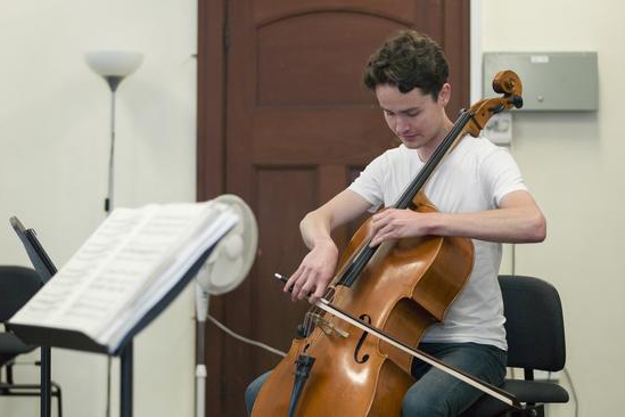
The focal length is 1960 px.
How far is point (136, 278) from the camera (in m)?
3.209
